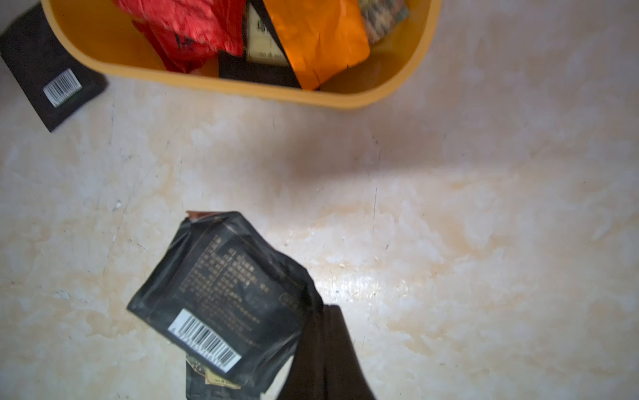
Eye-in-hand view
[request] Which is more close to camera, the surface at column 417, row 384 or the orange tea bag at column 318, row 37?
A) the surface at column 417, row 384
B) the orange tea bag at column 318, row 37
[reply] B
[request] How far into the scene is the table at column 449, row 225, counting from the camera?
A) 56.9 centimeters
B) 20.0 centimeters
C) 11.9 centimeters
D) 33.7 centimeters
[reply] B
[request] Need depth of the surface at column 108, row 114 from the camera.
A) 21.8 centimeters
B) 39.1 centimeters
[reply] A
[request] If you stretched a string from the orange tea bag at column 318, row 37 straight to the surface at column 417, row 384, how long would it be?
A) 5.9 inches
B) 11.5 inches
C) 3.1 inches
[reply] B
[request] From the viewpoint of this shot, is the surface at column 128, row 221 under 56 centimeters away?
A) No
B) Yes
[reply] B
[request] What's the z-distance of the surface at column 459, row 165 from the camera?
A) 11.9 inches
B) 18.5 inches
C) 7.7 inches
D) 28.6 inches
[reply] C
